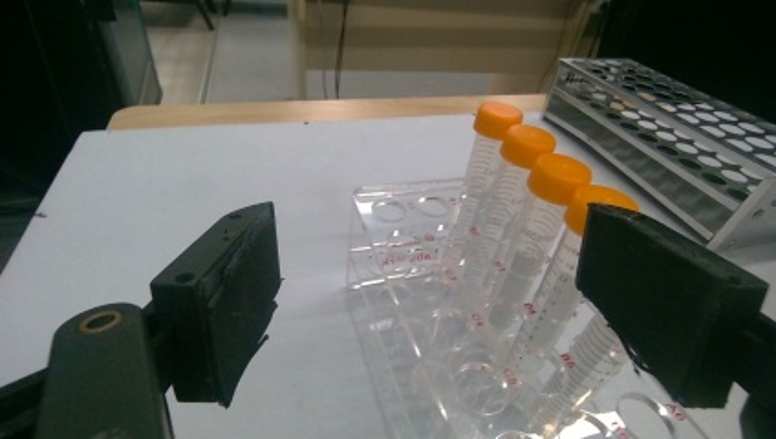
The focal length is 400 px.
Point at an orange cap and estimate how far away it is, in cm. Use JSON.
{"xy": [500, 114], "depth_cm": 17.8}
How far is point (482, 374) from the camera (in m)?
0.134
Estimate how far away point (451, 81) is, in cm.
242.1
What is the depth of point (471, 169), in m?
0.197
